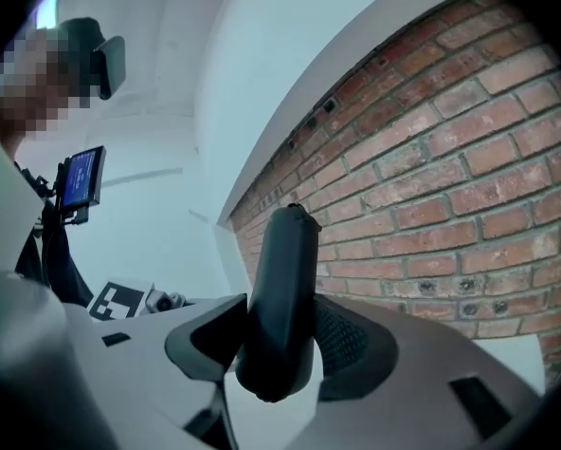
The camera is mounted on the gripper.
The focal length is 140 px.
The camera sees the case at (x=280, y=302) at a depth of 8.6 centimetres.
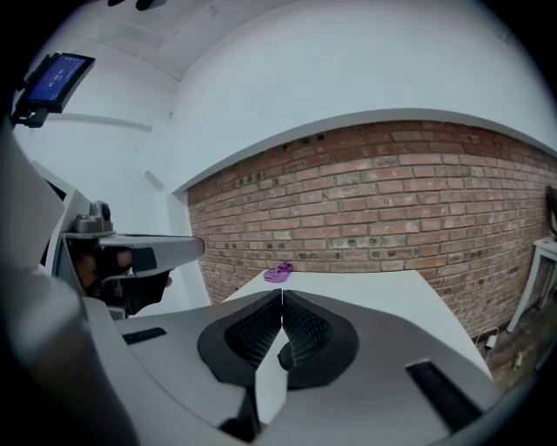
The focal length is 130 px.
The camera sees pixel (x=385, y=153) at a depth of 45.0 centimetres.
